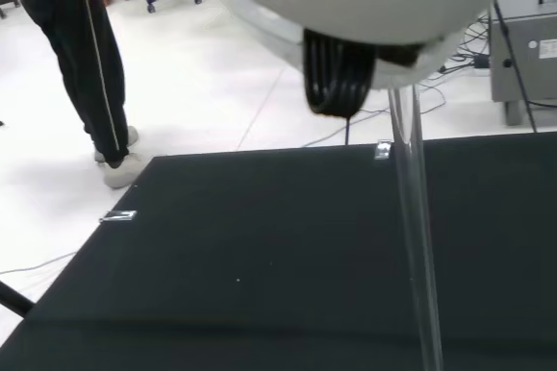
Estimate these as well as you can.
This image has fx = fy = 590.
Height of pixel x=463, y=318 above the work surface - 0 millimetres
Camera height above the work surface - 387 millimetres
